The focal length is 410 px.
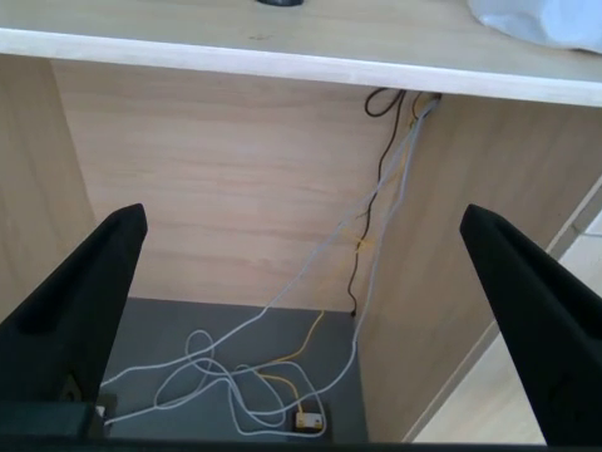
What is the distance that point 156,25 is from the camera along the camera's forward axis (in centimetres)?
30.5

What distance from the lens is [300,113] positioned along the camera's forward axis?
88.4 centimetres

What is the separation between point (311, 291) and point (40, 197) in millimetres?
758

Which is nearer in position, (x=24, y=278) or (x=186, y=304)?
(x=24, y=278)

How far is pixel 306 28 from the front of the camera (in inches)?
13.13

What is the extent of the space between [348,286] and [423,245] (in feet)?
1.424

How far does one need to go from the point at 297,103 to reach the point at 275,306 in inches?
26.16

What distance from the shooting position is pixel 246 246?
113.7 cm

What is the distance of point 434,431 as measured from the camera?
78.8 centimetres

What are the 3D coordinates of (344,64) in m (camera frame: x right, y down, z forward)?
(0.029, -0.108, 0.287)

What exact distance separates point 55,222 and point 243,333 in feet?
1.962

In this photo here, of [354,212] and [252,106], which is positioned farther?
[354,212]

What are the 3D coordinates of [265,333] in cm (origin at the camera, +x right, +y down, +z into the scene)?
(-10.6, 31.5, 122.8)

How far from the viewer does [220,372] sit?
1139mm

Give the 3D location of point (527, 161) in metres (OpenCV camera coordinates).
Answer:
(0.282, -0.080, 0.548)

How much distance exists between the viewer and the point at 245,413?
3.537ft

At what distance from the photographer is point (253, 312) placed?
1.270 meters

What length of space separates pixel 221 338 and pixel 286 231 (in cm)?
37.7

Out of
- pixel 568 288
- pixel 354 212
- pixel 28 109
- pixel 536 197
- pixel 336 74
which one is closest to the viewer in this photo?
pixel 568 288

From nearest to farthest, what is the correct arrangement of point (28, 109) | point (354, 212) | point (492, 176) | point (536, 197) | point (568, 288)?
point (568, 288) < point (536, 197) < point (492, 176) < point (28, 109) < point (354, 212)

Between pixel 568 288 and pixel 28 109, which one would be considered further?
pixel 28 109

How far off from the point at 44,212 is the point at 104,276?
0.838 meters

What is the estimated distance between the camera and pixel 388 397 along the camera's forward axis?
968 mm
